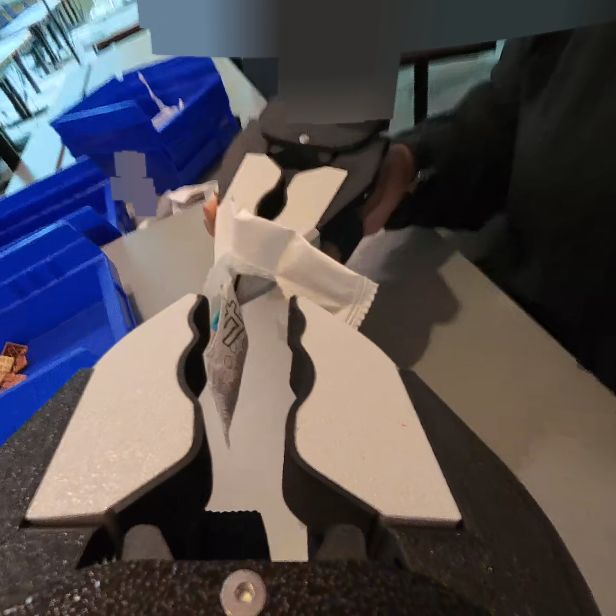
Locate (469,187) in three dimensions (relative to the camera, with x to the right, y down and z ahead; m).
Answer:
(0.129, -0.099, 0.359)

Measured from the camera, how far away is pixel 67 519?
0.053m

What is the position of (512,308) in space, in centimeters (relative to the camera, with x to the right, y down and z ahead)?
(14.9, 0.3, 32.2)

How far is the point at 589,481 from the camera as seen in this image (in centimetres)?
23.5

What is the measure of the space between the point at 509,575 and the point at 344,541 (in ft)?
0.076

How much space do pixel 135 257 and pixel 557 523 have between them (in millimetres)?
488

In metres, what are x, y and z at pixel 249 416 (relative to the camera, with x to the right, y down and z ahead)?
(-0.051, 0.088, 0.297)

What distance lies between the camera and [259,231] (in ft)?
0.516

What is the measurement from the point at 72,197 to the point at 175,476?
2.515 feet

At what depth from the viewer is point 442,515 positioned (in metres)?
0.064

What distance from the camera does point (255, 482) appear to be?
0.859 feet

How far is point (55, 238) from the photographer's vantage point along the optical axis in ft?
1.246

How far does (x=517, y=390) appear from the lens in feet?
0.911

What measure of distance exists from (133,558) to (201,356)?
56mm

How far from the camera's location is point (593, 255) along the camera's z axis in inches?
10.34

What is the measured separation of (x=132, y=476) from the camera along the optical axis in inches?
2.40
